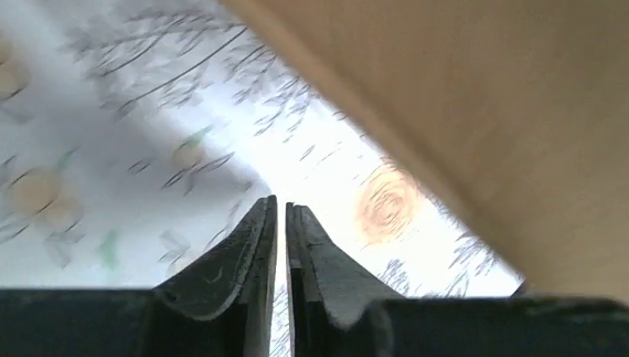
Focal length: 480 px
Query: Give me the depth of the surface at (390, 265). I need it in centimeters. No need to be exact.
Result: Around 20 cm
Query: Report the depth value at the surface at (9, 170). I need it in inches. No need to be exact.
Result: Around 5 in
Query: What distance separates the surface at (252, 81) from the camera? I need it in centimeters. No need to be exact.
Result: Around 15 cm
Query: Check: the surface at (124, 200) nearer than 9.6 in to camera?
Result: Yes
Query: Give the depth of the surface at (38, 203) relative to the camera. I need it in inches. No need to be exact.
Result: Around 5 in
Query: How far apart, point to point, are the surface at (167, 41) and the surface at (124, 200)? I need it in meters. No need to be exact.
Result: Around 0.05 m
